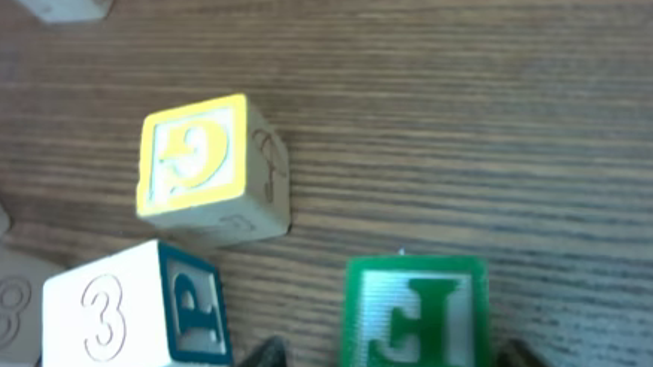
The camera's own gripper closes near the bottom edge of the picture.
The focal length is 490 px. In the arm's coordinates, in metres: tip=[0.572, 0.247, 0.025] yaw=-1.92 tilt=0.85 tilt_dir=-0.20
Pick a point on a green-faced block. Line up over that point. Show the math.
Green-faced block: at (412, 334)
Spot straight below the gripper: (387, 365)
Error right in the image ≈ 0.005 m
Error up in the image ≈ 0.006 m
Image right, in the arm's axes = (cos(yaw), sin(yaw)) = (cos(-1.92), sin(-1.92)) = (-0.342, -0.940)
Image up, in the arm's axes = (-sin(yaw), cos(yaw)) = (0.940, -0.342)
Move = error right * image right + error up * image up = 0.005 * (-0.342, -0.940) + 0.006 * (0.940, -0.342) = (0.004, -0.007) m
Target = tip + move = (0.572, 0.247) + (0.004, -0.007) = (0.576, 0.240) m
Distance to move = sqrt(0.004^2 + (-0.007)^2) = 0.008 m
Already lined up (within 0.02 m)? 0.008 < 0.02, so yes
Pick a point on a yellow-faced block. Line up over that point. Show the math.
Yellow-faced block: at (207, 167)
Spot straight below the gripper: (387, 365)
Error right in the image ≈ -0.046 m
Error up in the image ≈ 0.046 m
Image right, in the arm's axes = (cos(yaw), sin(yaw)) = (cos(-1.92), sin(-1.92)) = (-0.342, -0.940)
Image up, in the arm's axes = (-sin(yaw), cos(yaw)) = (0.940, -0.342)
Move = error right * image right + error up * image up = -0.046 * (-0.342, -0.940) + 0.046 * (0.940, -0.342) = (0.059, 0.028) m
Target = tip + move = (0.572, 0.247) + (0.059, 0.028) = (0.631, 0.275) m
Distance to move = sqrt(0.059^2 + 0.028^2) = 0.065 m
Already lined up (within 0.02 m)? 0.065 >= 0.02, so no
